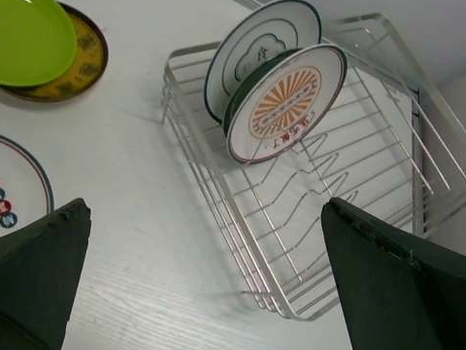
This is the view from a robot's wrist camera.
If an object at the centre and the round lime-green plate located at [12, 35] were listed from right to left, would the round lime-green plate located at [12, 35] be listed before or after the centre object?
after
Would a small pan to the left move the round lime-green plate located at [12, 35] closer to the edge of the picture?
no
